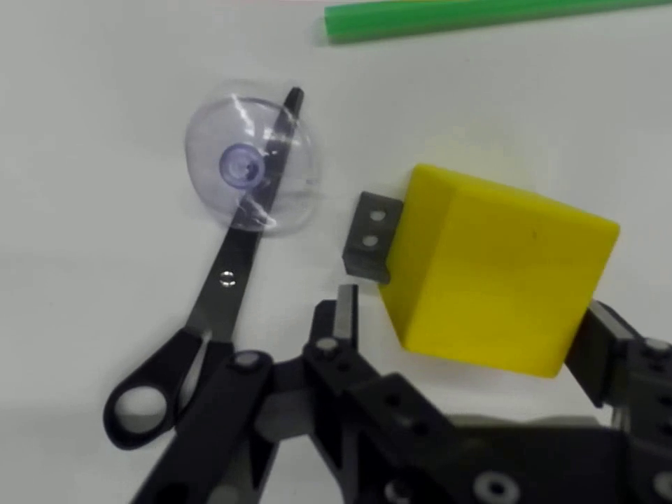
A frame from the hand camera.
Question: Camera-to-point at (348, 417) range, in cm?
Answer: About 10 cm.

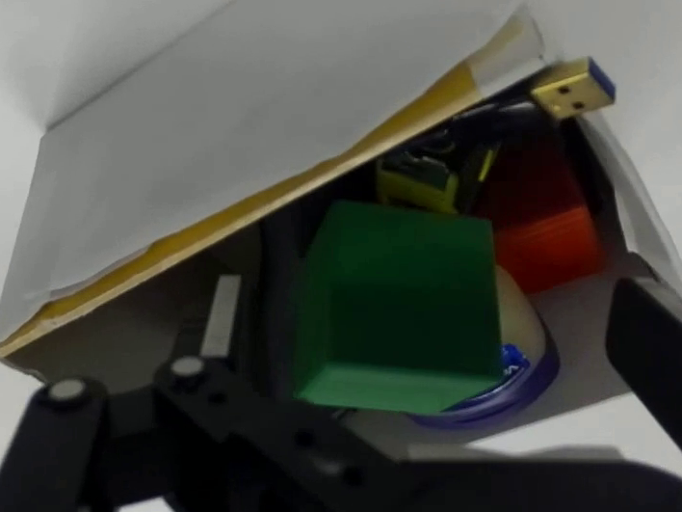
Question: Camera-to-point at (639, 357) range, in cm?
Answer: About 15 cm.

